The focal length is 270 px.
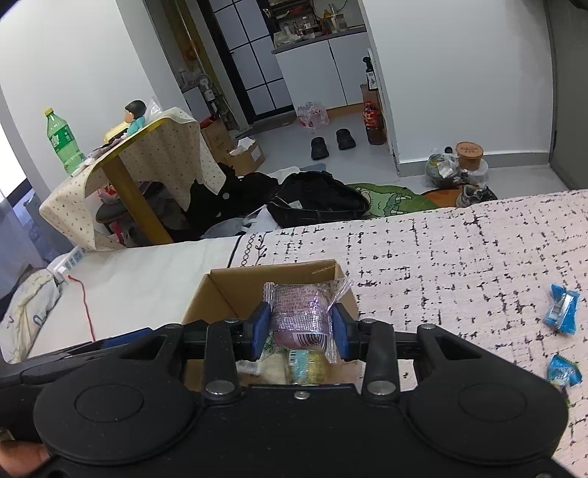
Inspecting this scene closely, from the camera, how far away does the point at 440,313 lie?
0.279m

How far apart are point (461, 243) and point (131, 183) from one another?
944mm

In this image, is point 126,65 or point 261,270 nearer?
point 261,270

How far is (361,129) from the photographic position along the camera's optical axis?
6.237 feet

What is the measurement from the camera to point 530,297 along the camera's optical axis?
236 millimetres

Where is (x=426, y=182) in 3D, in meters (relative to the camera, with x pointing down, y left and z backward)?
(-0.288, -0.605, -1.214)

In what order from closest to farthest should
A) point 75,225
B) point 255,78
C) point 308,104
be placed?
1. point 75,225
2. point 308,104
3. point 255,78

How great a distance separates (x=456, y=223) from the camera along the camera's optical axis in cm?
35.8

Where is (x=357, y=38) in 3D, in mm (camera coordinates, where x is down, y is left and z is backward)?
(-1689, -463, -1785)

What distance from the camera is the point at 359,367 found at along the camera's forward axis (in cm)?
25.1

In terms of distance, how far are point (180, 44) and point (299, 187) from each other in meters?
2.704

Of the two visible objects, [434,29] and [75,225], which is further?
[434,29]

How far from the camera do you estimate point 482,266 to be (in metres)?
0.300

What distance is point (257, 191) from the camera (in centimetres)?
138.2

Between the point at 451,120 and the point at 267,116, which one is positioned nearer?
the point at 451,120

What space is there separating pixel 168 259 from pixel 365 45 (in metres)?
2.261

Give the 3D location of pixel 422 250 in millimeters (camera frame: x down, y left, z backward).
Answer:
(11, -166, -354)

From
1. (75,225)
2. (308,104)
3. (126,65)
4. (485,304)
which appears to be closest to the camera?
(485,304)

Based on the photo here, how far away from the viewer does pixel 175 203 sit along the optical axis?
1.383 meters

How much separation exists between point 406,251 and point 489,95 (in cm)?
115.9

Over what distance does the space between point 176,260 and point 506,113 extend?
4.873 feet

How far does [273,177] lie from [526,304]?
1.627m

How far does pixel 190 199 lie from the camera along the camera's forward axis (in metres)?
1.223
